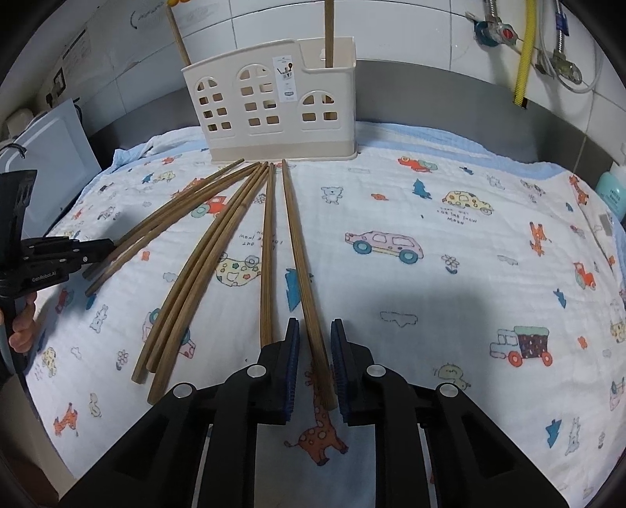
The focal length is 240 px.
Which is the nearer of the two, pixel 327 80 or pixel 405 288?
pixel 405 288

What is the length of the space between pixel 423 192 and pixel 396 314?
0.435ft

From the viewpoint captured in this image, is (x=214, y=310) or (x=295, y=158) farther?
(x=295, y=158)

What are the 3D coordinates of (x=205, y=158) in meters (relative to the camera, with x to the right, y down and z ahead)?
(-0.155, -0.156, 0.301)

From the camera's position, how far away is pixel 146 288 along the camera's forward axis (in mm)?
160

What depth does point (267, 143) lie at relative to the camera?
247mm

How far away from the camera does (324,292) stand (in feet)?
0.474

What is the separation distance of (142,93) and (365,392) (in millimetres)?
613

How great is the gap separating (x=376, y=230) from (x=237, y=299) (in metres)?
0.110

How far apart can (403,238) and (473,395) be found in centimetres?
11.7

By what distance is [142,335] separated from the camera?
0.134m

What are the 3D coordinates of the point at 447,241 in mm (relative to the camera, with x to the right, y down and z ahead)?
(102, -18, 161)

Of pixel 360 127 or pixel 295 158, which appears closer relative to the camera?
pixel 295 158

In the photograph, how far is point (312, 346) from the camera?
0.121 m

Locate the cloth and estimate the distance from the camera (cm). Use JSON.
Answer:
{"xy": [430, 293], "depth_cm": 13.7}

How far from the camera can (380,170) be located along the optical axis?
231 millimetres

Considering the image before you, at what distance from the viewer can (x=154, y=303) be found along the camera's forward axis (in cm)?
15.1

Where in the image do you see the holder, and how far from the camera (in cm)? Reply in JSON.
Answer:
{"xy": [273, 117], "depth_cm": 21.9}

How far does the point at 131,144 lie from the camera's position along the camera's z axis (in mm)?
395
